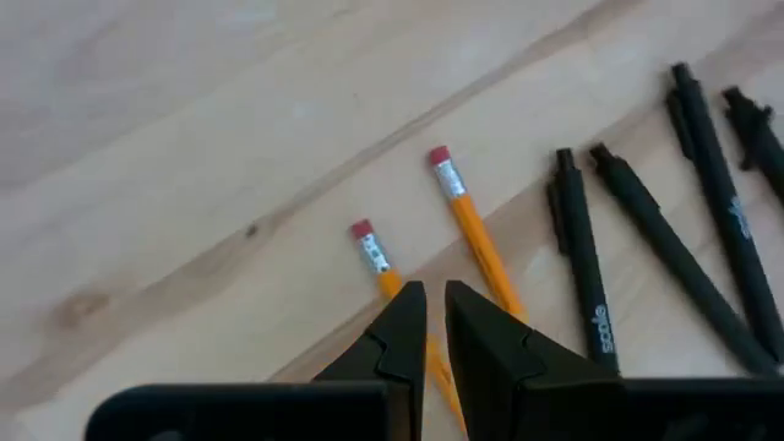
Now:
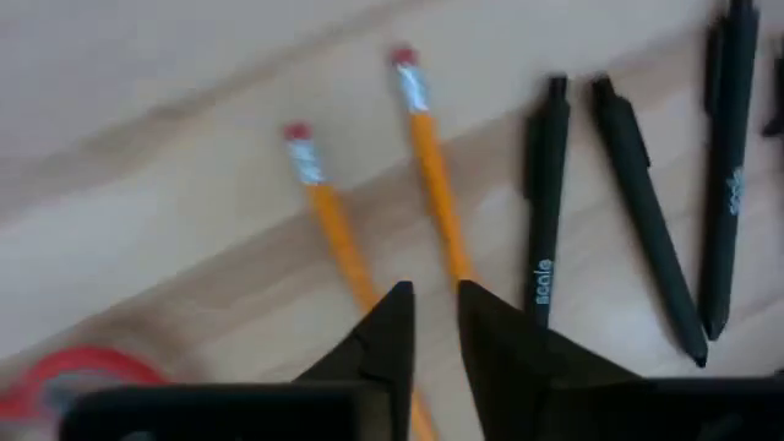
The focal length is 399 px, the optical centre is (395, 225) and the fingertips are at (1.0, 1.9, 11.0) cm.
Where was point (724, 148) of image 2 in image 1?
[714, 184]
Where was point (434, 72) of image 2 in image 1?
[465, 162]
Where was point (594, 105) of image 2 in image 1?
[597, 166]
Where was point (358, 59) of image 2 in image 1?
[402, 163]
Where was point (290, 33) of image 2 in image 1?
[348, 151]
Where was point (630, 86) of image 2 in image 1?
[622, 150]
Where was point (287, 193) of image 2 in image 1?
[360, 285]
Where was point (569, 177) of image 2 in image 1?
[595, 230]
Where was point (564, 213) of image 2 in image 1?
[601, 261]
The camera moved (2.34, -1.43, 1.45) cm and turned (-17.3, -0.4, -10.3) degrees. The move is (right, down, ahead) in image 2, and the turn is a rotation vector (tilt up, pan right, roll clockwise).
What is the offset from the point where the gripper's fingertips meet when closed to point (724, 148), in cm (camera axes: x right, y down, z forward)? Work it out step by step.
Match in image 1: (714, 184)
Lens distortion: small
Without the rotation = (714, 184) rotated by (17.3, 0.4, 10.3) degrees = (751, 119)
Shift in y = 119 - 148 = -29 px
Pixels from centre = 119 - 225 = -106 px
Depth = (focal length * move down - pixels from centre * move ahead) / shift = (399 * (-1.43) - (-106) * 1.45) / (-29) = (-570.57 - (-153.7)) / (-29) = -416.87 / (-29) = 14.4 cm
Right of the camera ≈ 12.1 cm
Down from the camera ≈ -2.8 cm
From the fingertips = (right, down, depth) - fingertips = (12.1, -2.8, 14.4) - (1.0, 1.9, 11.0) = (11.1, -4.7, 3.4) cm
Is that point where the fingertips would close? no
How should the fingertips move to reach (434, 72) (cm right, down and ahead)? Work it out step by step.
Match in image 1: (465, 162)
Lens distortion: small
Without the rotation = (465, 162) rotated by (17.3, 0.4, 10.3) degrees = (497, 45)
Shift in x = 497 - 434 = 63 px
Pixels from centre = 497 - 395 = 102 px
Depth = (focal length * move right - pixels from centre * move ahead) / shift = (399 * 2.34 - 102 * 1.45) / 63 = (933.66 - 147.9) / 63 = 785.76 / 63 = 12.5 cm
Right of the camera = (x - centre x) * depth / focal length = (434 - 395) * 12.5 / 399 = 1.2 cm
Down from the camera = (y - centre y) * depth / focal length = (72 - 225) * 12.5 / 399 = -4.8 cm
From the fingertips = (right, down, depth) - fingertips = (1.2, -4.8, 12.5) - (1.0, 1.9, 11.0) = (0.2, -6.7, 1.5) cm
Is that point where the fingertips would close? no
